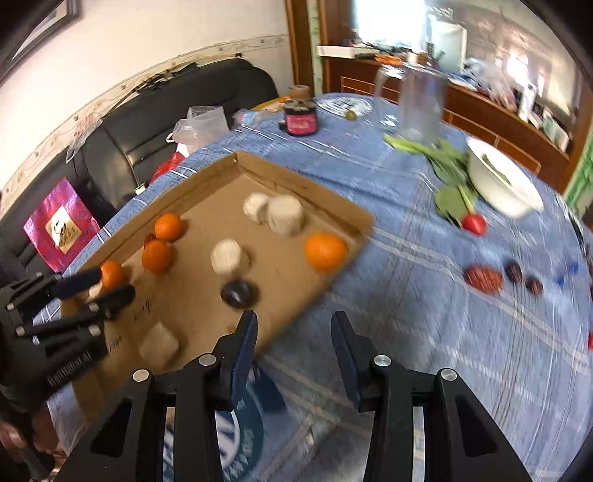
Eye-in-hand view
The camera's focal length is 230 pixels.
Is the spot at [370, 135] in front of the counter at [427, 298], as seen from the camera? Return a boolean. false
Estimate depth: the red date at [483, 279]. ~0.159 m
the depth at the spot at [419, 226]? ~0.223 m
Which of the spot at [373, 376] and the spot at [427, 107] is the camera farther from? the spot at [427, 107]
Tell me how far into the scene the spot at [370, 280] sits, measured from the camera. ~0.188 m
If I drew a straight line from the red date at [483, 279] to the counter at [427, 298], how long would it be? ~0.064 m
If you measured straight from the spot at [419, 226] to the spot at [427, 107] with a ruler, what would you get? ~0.213 m
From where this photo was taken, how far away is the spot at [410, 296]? ~0.174 m
